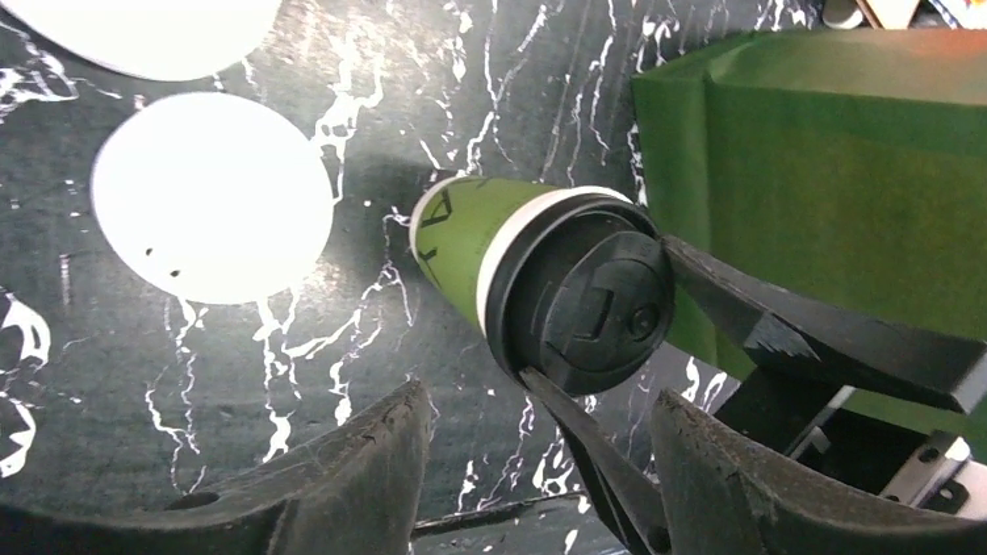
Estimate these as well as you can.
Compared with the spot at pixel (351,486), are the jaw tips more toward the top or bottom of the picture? Top.
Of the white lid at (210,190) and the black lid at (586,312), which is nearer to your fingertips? The black lid.
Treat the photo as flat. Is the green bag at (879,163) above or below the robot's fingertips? Above.
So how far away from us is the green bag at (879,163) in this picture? 0.245 m.
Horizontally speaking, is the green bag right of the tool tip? Yes.
